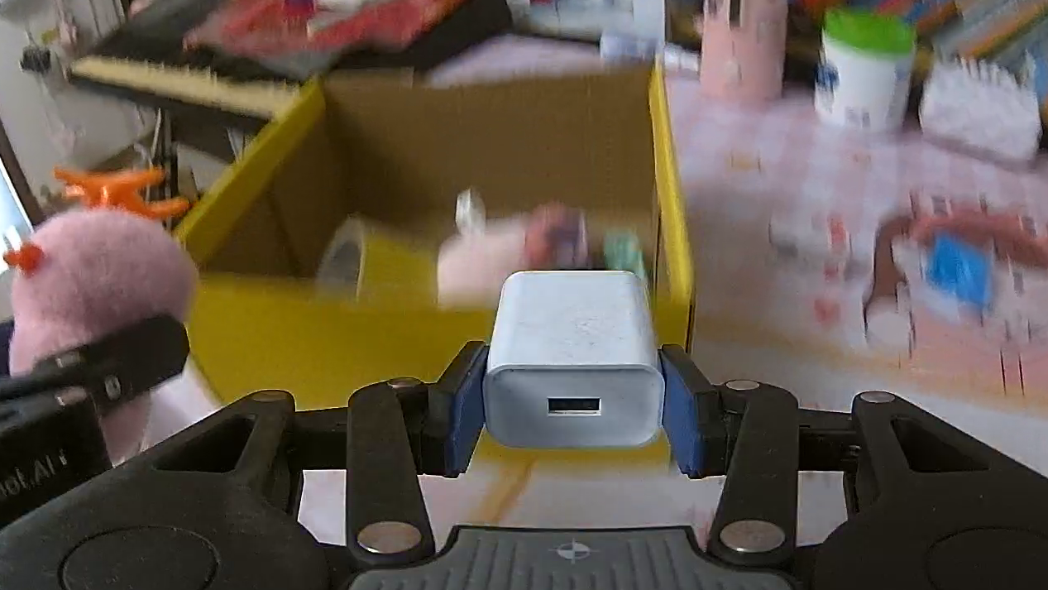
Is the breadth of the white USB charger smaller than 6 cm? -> yes
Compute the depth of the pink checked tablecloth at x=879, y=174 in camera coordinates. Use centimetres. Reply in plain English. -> I'd estimate 48.1 cm.
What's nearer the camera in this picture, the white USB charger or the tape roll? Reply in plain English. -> Going with the white USB charger.
